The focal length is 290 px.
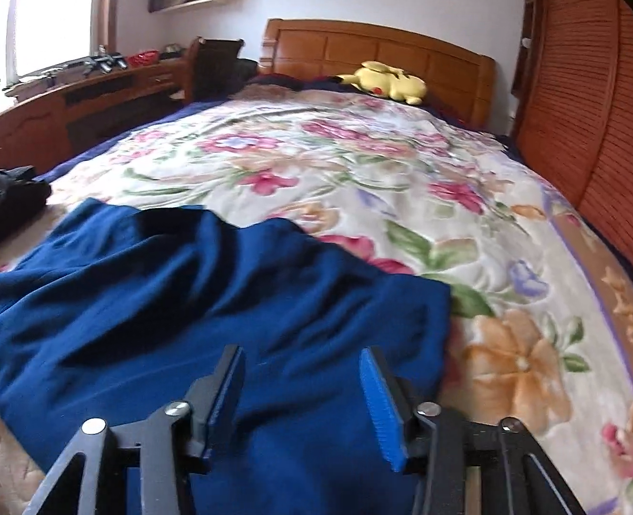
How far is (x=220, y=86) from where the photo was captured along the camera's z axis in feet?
4.43

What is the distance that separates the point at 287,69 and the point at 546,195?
163.1 centimetres

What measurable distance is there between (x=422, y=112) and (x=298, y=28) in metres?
0.95

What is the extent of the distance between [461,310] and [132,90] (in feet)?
5.84

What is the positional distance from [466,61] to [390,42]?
0.47 m

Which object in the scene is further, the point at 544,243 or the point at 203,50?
the point at 203,50

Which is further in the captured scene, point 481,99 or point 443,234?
point 481,99

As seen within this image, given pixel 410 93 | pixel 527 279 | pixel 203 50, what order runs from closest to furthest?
pixel 527 279 < pixel 203 50 < pixel 410 93

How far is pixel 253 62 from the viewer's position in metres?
1.65

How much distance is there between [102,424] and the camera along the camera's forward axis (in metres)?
0.06

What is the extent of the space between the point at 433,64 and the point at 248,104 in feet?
3.58

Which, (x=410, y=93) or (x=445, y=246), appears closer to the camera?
(x=445, y=246)

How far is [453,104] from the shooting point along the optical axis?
147.7 centimetres

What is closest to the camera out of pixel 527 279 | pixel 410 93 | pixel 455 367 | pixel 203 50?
pixel 455 367

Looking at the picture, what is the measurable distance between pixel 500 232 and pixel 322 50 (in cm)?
162.1

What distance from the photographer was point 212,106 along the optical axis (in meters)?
1.17

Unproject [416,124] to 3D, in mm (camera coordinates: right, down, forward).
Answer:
(457, -607, 1227)

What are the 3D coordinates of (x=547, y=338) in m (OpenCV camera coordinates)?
(0.295, 0.095, 0.289)

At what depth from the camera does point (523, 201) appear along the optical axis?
1.979 feet

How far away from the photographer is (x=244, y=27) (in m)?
1.58

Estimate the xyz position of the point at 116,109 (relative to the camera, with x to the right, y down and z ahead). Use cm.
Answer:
(-106.6, -83.5, 122.2)

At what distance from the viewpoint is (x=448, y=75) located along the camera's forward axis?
4.621 feet

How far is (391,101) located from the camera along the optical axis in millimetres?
1410
